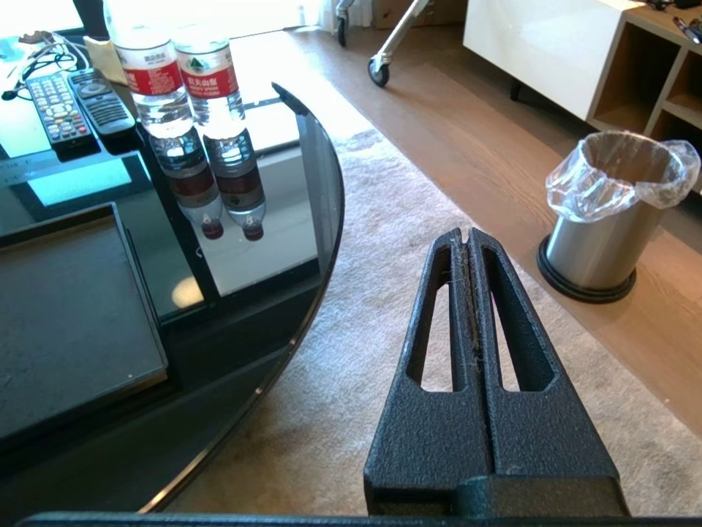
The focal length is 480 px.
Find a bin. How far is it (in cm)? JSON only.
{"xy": [587, 255], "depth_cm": 99.9}
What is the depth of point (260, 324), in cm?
41.2
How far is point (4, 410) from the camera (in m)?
0.335
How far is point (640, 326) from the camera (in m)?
1.023
